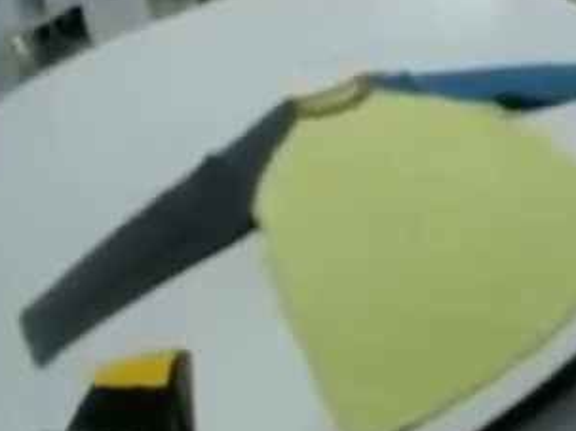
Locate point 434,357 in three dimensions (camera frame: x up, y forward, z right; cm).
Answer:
(-11.1, 28.2, 10.6)

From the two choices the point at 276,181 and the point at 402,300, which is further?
the point at 276,181

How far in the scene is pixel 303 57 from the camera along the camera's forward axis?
670 millimetres

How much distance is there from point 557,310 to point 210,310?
305mm

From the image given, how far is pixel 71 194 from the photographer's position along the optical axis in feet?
1.777

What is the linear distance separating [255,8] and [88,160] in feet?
1.936

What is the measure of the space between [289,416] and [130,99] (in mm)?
631

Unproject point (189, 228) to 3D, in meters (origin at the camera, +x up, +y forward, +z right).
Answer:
(-0.015, 0.437, -0.110)

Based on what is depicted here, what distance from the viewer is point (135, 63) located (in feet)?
2.735

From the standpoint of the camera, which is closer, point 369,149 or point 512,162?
point 512,162

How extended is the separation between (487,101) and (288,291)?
37.2 centimetres

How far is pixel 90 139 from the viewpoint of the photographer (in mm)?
638

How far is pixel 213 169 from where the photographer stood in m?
0.497

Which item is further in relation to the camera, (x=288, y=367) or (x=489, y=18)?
(x=489, y=18)

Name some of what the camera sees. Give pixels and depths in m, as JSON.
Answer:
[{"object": "garment", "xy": [426, 245], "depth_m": 0.353}]

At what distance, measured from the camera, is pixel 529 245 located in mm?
322

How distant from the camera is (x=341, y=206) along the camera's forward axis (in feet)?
1.344

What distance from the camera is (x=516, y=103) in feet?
1.539
